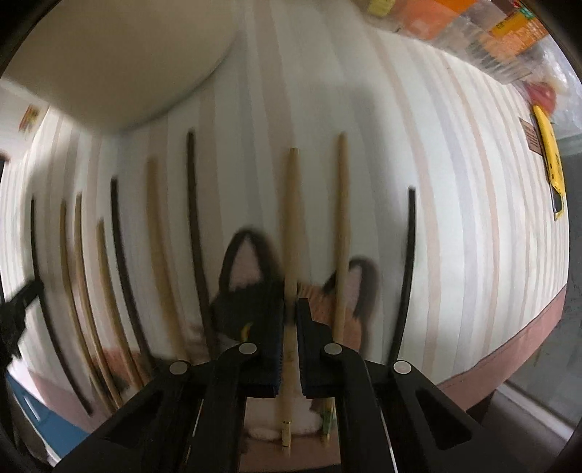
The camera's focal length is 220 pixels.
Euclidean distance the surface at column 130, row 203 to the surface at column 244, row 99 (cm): 9.5
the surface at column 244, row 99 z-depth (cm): 11.4
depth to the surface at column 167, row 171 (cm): 11.3
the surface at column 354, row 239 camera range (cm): 12.0
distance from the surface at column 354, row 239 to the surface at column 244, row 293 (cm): 6.6
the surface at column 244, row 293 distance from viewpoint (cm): 11.5
